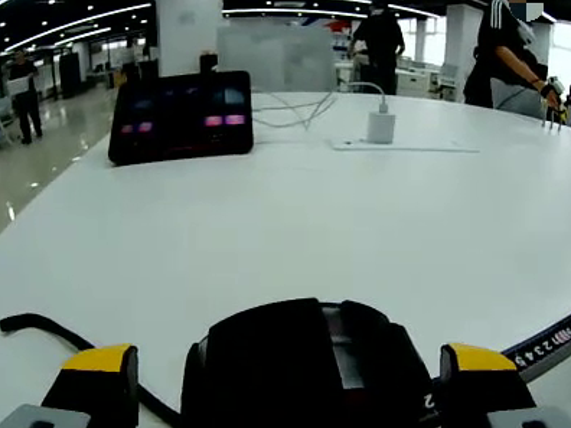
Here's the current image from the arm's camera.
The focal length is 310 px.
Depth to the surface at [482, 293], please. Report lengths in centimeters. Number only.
19.8
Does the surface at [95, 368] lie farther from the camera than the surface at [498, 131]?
No.
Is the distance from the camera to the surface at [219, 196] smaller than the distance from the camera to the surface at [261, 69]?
Yes.
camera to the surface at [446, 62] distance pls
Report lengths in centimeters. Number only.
493.5
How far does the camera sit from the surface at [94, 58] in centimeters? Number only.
441.4
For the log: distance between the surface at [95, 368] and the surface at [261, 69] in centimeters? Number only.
110.8
